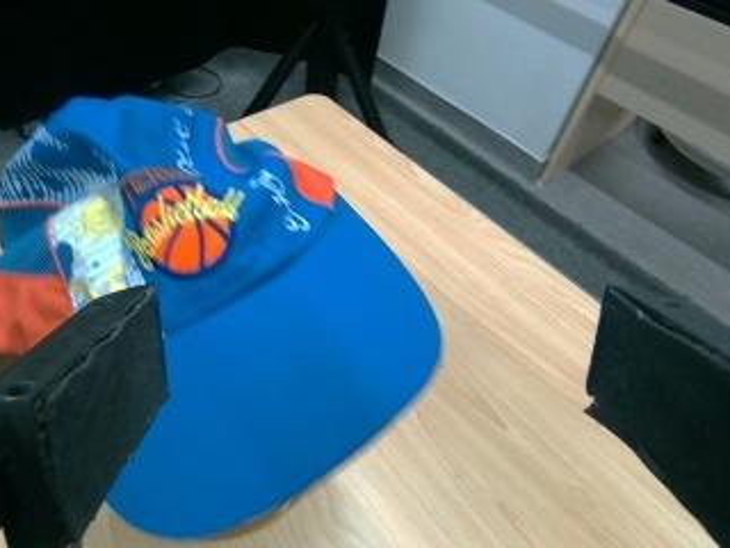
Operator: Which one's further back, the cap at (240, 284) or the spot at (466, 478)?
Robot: spot at (466, 478)
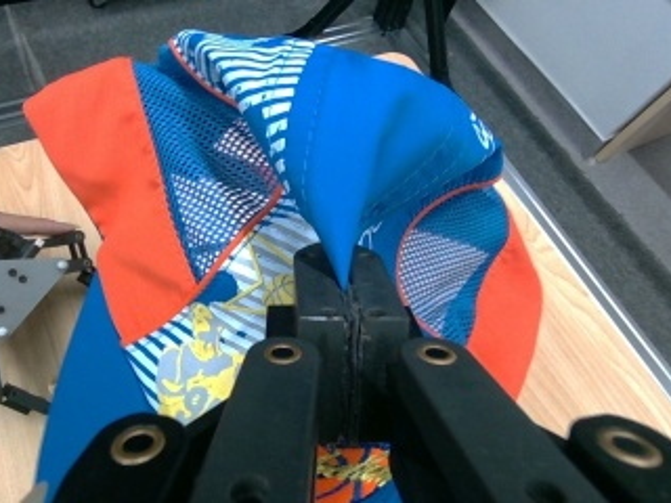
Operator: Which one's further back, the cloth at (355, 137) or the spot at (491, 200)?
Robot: spot at (491, 200)
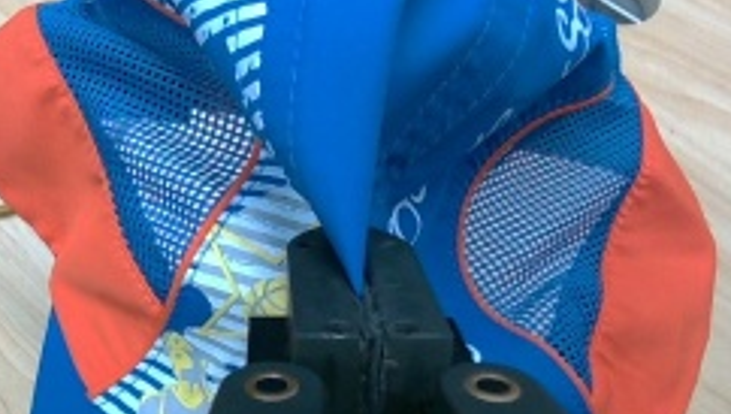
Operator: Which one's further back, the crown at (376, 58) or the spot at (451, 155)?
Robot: spot at (451, 155)
